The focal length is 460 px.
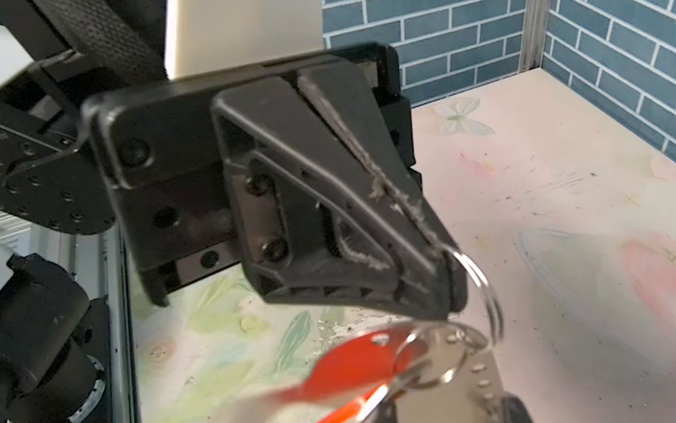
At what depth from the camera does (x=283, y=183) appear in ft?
0.441

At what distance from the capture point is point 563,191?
58.7 centimetres

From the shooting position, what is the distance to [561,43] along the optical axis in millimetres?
772

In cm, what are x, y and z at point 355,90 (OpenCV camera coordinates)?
(0.6, -3.3, 13.5)

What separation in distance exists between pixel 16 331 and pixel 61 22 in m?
0.283

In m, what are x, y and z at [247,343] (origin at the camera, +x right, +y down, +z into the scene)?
(-0.082, 0.121, 0.515)

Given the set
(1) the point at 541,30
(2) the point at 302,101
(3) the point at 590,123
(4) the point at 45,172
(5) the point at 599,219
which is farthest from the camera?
(1) the point at 541,30

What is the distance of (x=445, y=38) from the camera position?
2.532 feet

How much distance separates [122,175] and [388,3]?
2.145 ft

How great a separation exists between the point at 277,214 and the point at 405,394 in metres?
0.059

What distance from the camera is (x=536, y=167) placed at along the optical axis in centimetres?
62.5

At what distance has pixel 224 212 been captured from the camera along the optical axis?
0.486 ft

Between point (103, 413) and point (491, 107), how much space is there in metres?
0.610

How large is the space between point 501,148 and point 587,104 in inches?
7.88

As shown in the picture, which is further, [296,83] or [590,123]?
[590,123]

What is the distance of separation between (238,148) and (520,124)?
2.143ft

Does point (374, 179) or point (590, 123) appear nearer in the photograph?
point (374, 179)

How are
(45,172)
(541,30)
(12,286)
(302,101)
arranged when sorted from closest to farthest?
(302,101)
(45,172)
(12,286)
(541,30)

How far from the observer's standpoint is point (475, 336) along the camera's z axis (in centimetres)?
10.6

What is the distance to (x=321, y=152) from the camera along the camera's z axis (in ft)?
0.391

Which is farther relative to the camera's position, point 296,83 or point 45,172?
point 45,172

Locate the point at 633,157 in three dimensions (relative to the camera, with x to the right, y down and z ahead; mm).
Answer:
(435, -71, 611)

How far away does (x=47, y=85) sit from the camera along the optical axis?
0.679ft
